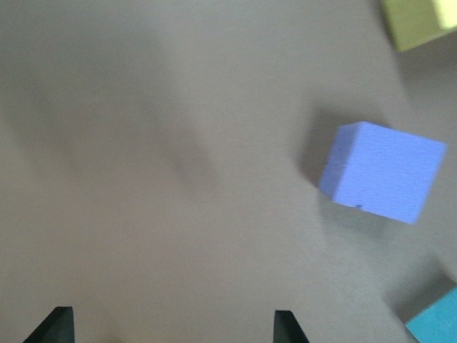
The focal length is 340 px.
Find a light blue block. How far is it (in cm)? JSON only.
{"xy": [381, 170], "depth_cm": 23.5}
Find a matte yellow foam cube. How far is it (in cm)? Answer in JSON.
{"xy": [424, 12], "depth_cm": 22.7}
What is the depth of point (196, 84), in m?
0.300
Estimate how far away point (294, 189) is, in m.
0.305
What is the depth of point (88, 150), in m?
0.321
